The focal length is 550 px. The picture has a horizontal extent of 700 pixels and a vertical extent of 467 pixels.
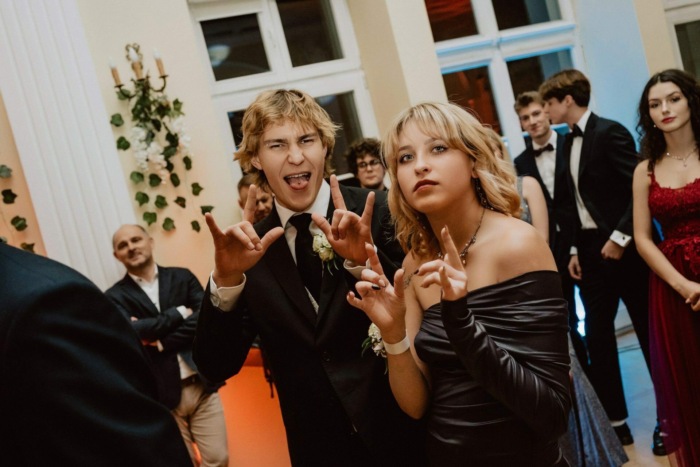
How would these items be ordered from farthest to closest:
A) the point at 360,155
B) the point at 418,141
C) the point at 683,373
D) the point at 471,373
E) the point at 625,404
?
the point at 360,155
the point at 625,404
the point at 683,373
the point at 418,141
the point at 471,373

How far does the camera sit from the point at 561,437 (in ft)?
7.74

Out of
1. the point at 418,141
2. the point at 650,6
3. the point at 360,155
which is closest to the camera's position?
the point at 418,141

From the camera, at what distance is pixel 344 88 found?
174 inches

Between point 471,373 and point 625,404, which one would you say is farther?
point 625,404

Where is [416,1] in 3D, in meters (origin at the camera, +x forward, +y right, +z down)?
(4.07, 0.49, -1.70)

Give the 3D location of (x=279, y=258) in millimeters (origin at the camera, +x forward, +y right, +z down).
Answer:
(1675, -215, 75)

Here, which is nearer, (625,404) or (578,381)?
(578,381)

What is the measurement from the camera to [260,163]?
5.86ft

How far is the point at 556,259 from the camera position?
3.40m

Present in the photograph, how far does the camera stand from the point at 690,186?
2500 millimetres

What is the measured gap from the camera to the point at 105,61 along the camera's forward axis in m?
3.51

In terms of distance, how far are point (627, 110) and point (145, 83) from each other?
382 cm

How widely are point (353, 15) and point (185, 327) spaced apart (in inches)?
109

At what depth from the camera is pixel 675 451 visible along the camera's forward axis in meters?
2.46

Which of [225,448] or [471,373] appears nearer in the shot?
[471,373]

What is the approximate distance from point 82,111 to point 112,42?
1.65ft

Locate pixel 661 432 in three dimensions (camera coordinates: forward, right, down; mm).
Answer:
(2635, 1483, 946)

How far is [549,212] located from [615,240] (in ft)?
1.67

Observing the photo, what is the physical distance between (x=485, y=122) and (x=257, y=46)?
78.7 inches

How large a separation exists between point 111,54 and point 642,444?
3.89 metres

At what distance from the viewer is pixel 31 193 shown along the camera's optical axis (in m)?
3.39

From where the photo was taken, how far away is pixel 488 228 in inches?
55.9
